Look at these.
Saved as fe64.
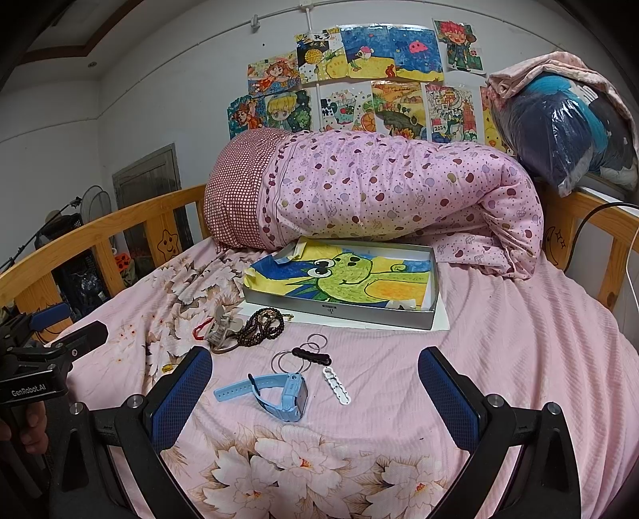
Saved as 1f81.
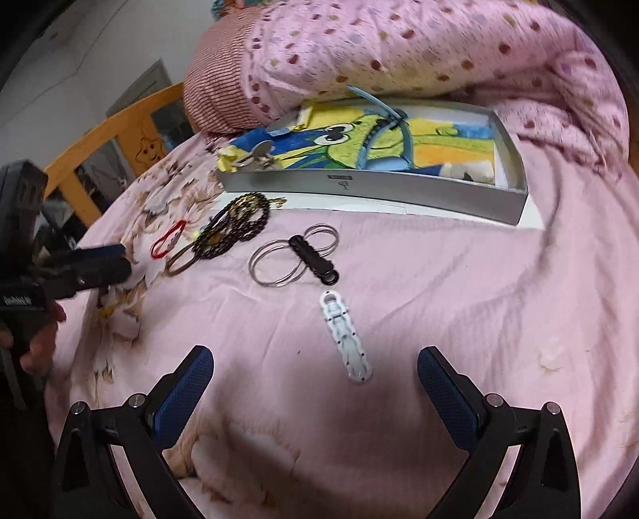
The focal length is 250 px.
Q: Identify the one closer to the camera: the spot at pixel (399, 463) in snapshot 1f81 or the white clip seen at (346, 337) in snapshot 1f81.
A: spot at pixel (399, 463) in snapshot 1f81
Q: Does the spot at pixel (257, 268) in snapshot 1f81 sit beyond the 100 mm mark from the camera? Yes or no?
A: Yes.
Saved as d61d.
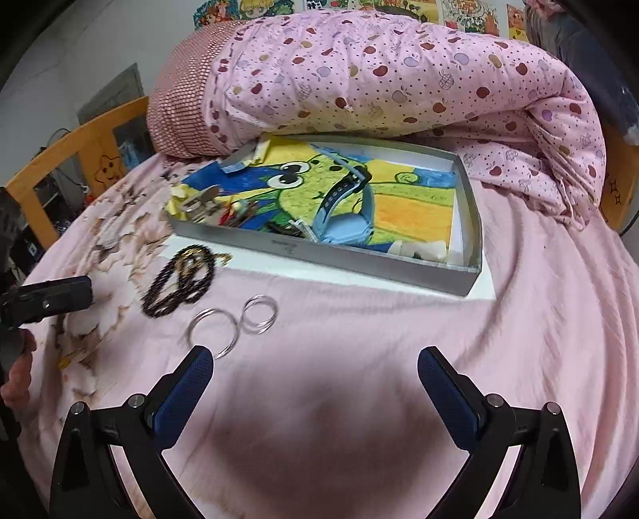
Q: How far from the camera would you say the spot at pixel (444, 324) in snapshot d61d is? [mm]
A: 163
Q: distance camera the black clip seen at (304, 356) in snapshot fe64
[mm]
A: 322
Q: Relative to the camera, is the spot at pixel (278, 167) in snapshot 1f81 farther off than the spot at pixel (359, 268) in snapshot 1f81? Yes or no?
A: Yes.
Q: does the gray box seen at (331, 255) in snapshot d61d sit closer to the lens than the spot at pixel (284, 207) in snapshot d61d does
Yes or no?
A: Yes.
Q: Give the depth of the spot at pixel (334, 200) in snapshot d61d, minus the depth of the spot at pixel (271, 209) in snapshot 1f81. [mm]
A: -43
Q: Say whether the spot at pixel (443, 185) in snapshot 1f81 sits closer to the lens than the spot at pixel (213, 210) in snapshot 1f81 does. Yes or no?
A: Yes.
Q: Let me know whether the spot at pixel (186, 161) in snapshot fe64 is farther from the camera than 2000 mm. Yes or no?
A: No.
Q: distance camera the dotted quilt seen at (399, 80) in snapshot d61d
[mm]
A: 219
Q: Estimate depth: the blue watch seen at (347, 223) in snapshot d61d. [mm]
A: 222
